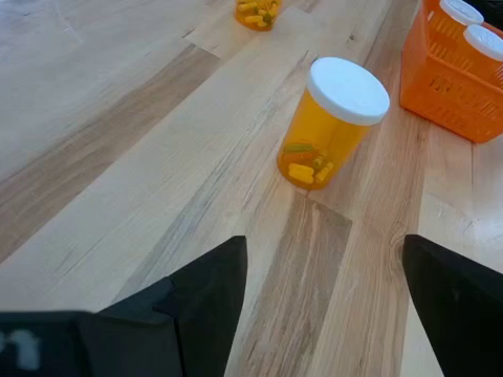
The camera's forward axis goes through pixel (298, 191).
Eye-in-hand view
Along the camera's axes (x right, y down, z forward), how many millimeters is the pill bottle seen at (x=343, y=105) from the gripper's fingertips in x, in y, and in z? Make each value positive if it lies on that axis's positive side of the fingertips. 11, -60, 51
